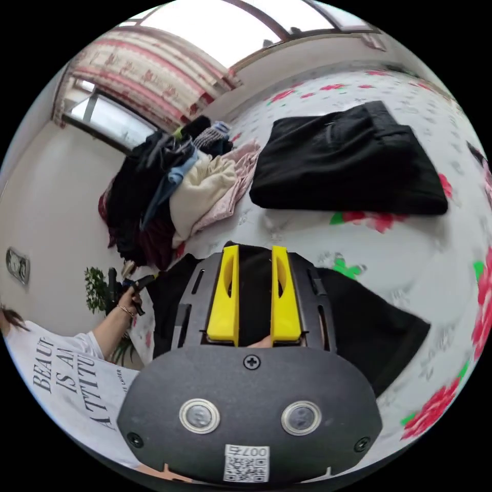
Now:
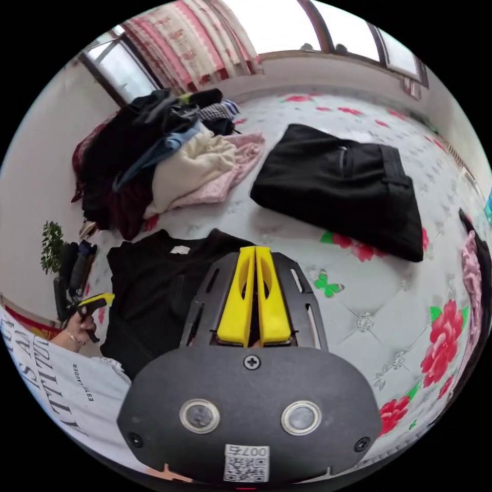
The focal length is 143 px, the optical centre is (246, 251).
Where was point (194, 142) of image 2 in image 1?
[195, 170]
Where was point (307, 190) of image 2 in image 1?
[298, 178]
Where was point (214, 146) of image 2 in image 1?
[215, 167]
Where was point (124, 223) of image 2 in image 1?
[157, 256]
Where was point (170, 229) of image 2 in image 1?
[195, 252]
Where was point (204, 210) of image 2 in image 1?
[220, 227]
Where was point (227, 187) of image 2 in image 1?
[233, 200]
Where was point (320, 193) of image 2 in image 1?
[312, 176]
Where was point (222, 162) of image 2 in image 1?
[225, 179]
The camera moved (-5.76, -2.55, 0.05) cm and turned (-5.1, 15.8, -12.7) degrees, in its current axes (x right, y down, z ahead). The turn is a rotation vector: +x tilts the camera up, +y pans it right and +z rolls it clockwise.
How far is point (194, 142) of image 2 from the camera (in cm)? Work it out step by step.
In image 1: (195, 170)
Lens distortion: too large to triangulate
Depth ~ 35.9 cm
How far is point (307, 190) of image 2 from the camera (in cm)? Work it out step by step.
In image 1: (298, 178)
Lens distortion: too large to triangulate
Depth ~ 25.3 cm
